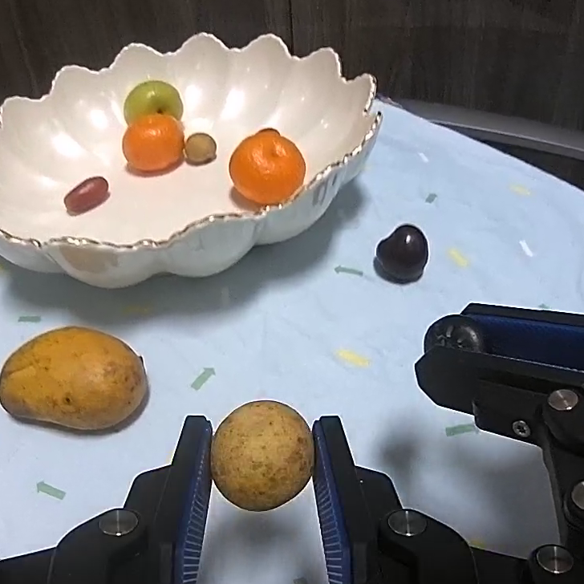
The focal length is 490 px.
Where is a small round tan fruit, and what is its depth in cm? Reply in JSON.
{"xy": [260, 456], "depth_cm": 10.5}
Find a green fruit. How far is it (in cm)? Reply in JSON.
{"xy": [148, 99], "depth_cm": 34.8}
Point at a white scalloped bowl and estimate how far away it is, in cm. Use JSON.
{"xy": [296, 91], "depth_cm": 36.1}
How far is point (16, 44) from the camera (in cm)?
55.8
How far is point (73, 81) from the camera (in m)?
0.365
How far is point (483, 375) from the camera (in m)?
0.114
